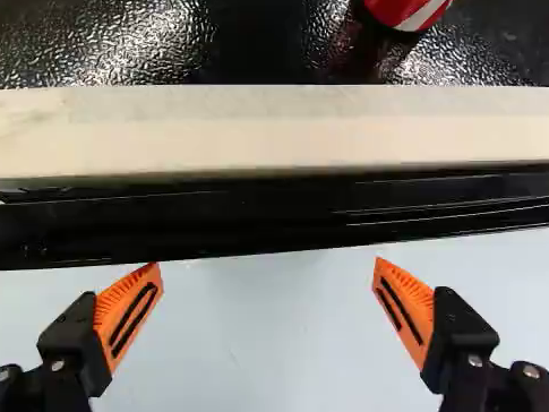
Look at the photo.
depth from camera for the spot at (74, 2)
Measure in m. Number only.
0.148
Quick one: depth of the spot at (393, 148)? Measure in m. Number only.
0.157
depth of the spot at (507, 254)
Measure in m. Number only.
1.042
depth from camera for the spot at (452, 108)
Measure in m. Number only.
0.167
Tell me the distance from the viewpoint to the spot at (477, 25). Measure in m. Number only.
0.184
